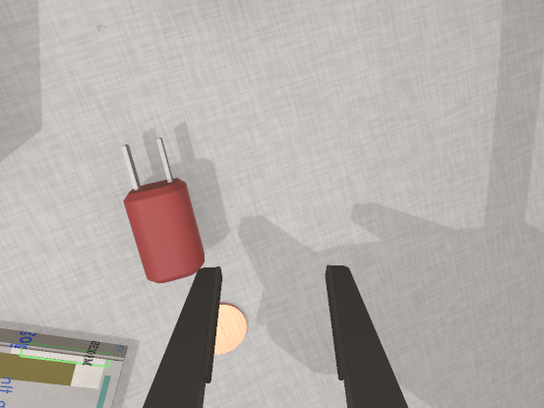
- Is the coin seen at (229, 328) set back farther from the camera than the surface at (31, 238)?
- yes
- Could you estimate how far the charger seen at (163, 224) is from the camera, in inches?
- about 5.2 in
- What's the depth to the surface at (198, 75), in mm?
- about 147 mm
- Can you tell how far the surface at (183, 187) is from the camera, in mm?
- about 137 mm
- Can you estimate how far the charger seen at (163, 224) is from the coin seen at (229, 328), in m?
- about 0.067 m
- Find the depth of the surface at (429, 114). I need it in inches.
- about 6.7 in
